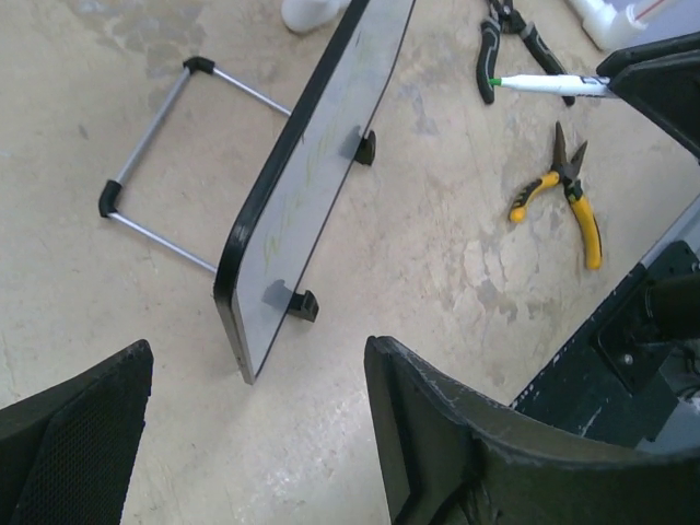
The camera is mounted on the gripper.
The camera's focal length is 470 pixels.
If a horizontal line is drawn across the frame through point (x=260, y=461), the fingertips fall above it.
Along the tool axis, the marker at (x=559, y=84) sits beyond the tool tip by 14.4 centimeters.
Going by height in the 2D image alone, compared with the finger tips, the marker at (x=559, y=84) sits higher.
